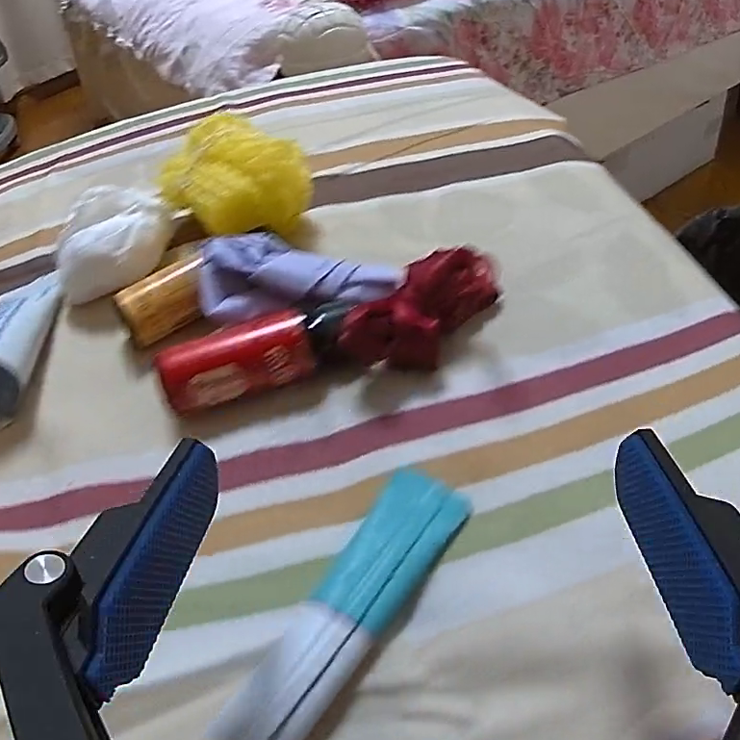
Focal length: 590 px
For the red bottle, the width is 2.2 centimeters.
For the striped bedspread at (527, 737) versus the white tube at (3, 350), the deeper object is the white tube.
